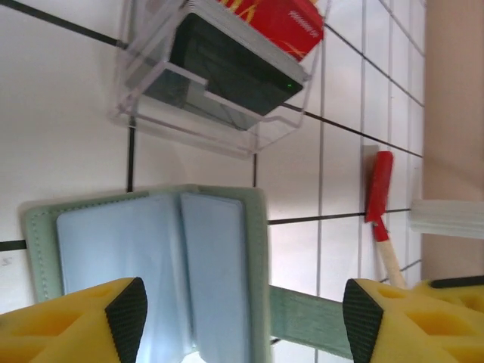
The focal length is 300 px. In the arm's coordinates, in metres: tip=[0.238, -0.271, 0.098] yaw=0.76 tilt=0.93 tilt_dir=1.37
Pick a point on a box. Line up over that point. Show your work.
Box: at (219, 128)
Spot straight below the gripper: (118, 252)
Offset right in the image ≈ 0.071 m
Offset up in the image ≈ 0.073 m
Image right, in the arm's axes = (cos(yaw), sin(yaw)) = (cos(0.76), sin(0.76)) = (0.725, 0.689)
Image up, in the arm's axes = (-sin(yaw), cos(yaw)) = (-0.689, 0.725)
Move = offset right × image right + offset up × image up = 0.071 × (0.725, 0.689) + 0.073 × (-0.689, 0.725) = (0.001, 0.102) m
Goal = tip + move = (0.238, -0.271) + (0.001, 0.102) = (0.239, -0.169) m
Length of the move = √(0.001² + 0.102²) = 0.102 m
Already lined up (within 0.02 m)? 0.102 ≥ 0.02, so no
